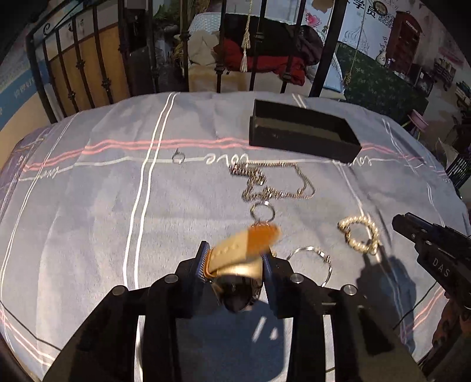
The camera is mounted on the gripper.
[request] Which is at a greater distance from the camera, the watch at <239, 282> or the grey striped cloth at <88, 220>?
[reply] grey striped cloth
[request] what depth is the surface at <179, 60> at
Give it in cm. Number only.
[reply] 79.8
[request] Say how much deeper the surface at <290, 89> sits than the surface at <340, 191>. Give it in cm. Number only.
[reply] 66.1
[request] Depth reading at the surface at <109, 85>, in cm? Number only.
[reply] 47.6
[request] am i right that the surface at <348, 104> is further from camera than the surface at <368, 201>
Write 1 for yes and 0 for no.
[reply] 1
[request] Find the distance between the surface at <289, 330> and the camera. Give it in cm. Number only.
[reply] 13.1
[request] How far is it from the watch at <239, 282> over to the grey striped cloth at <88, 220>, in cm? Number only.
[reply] 20.5
